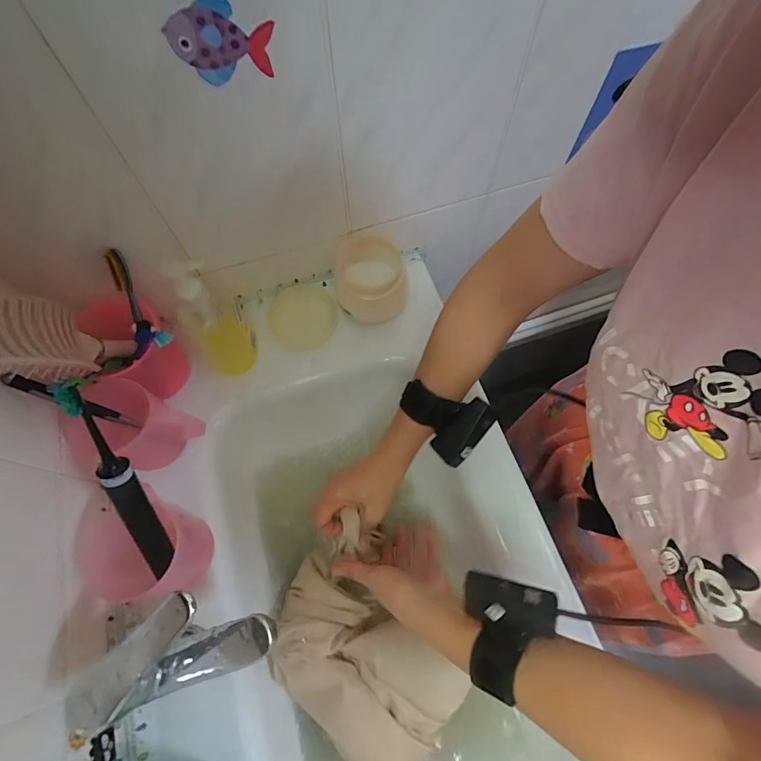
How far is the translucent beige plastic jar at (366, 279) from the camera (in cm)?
55.3
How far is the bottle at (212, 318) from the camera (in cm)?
48.2
